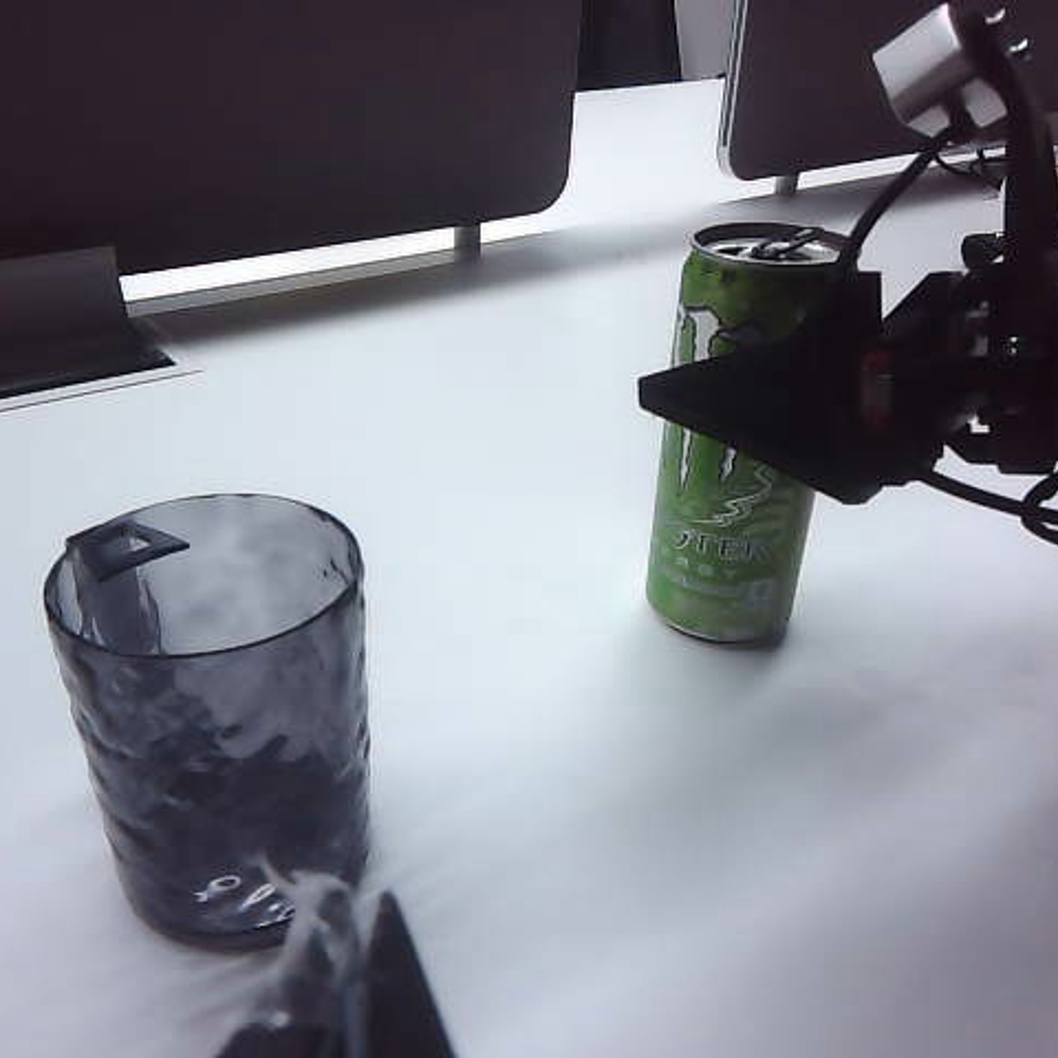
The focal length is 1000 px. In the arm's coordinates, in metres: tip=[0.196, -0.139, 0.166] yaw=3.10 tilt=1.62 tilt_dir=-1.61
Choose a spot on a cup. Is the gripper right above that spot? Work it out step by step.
Cup: pixel (203, 616)
Spot straight below the gripper: below the image
Gap right in the image ≈ -0.070 m
Gap up in the image ≈ 0.182 m
Image right, in the arm's axes = (cos(yaw), sin(yaw)) = (cos(3.10), sin(3.10)) = (-0.999, 0.042)
Image up, in the arm's axes = (-sin(yaw), cos(yaw)) = (-0.042, -0.999)
Move = gap right × image right + gap up × image up = -0.070 × (-0.999, 0.042) + 0.182 × (-0.042, -0.999) = (0.062, -0.185) m
New position = tip + move = (0.196, -0.139) + (0.062, -0.185) = (0.258, -0.324) m
Length of the move = √(0.062² + (-0.185)²) = 0.195 m
Lined up (within 0.02 m)? 0.195 ≥ 0.02, so no
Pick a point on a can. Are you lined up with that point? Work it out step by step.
Can: pixel (732, 516)
Spot straight below the gripper: below the image
Gap right in the image ≈ 0.099 m
Gap up in the image ≈ 0.245 m
Image right, in the arm's axes = (cos(yaw), sin(yaw)) = (cos(3.10), sin(3.10)) = (-0.999, 0.042)
Image up, in the arm's axes = (-sin(yaw), cos(yaw)) = (-0.042, -0.999)
Move = gap right × image right + gap up × image up = 0.099 × (-0.999, 0.042) + 0.245 × (-0.042, -0.999) = (-0.109, -0.241) m
New position = tip + move = (0.196, -0.139) + (-0.109, -0.241) = (0.087, -0.380) m
Length of the move = √((-0.109)² + (-0.241)²) = 0.265 m
Lined up (within 0.02 m)? 0.265 ≥ 0.02, so no
